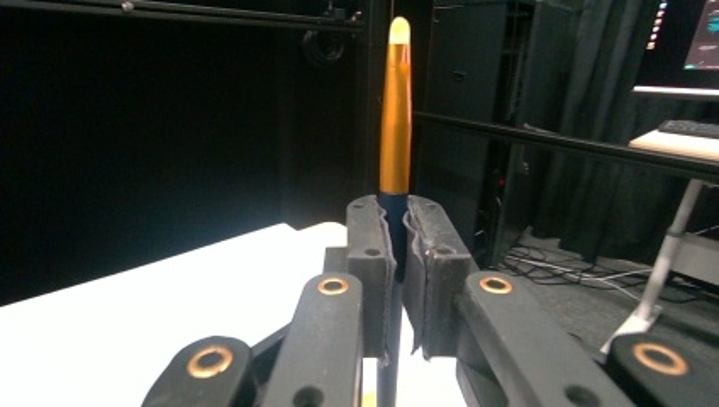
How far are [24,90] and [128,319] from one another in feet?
2.405

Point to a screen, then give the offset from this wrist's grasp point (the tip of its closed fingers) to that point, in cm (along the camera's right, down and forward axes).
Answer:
(687, 41), offset (104.3, -52.4, 106.2)

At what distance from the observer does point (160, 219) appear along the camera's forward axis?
42.92 inches

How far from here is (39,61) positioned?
800 mm

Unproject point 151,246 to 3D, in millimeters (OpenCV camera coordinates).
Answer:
(-618, 130, 1095)

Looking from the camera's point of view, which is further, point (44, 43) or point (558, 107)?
point (558, 107)

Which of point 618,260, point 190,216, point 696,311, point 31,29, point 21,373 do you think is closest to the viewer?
point 21,373

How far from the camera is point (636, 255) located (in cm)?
177.1

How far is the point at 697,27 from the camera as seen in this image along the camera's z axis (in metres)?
1.152

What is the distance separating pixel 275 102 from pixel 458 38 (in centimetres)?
70.9

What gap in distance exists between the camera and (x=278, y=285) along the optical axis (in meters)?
0.454

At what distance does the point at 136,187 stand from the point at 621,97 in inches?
76.13

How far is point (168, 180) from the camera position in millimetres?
1075

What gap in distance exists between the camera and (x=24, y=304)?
40.1 centimetres

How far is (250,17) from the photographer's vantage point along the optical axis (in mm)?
931

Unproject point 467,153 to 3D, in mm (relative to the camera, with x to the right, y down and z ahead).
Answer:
(428, -196, 1456)

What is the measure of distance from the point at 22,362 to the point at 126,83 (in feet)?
2.605

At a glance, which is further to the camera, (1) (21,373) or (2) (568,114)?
(2) (568,114)

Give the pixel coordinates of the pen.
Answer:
[394,111]
